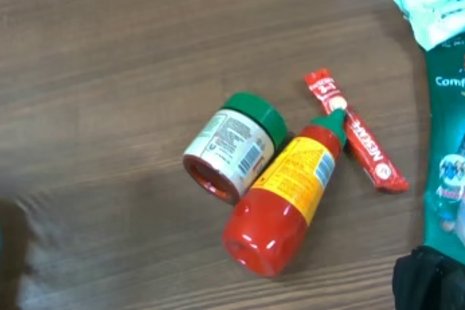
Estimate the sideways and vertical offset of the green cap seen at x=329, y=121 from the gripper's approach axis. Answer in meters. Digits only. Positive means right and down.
(0.13, 0.12)
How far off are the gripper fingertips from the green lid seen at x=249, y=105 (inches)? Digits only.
12
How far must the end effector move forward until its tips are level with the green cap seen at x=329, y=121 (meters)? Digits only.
0.31
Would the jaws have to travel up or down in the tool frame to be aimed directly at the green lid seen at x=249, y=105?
down
